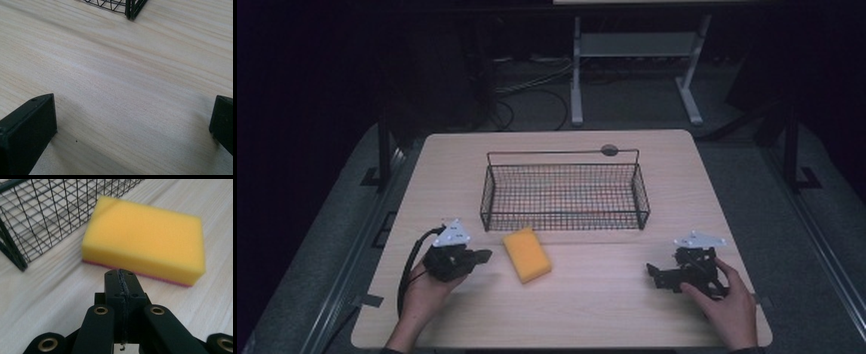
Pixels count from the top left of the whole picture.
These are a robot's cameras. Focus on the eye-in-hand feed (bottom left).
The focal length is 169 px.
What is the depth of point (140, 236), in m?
0.154
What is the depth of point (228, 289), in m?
0.167
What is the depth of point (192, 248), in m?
0.151
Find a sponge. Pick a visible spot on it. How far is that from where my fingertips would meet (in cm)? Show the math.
Where the fingertips would meet: pixel (117, 283), depth ≈ 11.4 cm
Sponge: pixel (147, 249), depth ≈ 14.8 cm
Ahead = object depth - fingertip depth = 14.8 - 11.4 = 3.4 cm
Right of the fingertips ≈ 2.9 cm
Down from the fingertips ≈ -2.8 cm
Total distance = √(ahead² + right² + down²) = √(3.4² + 2.9² + (-2.8)²) = 5.3 cm
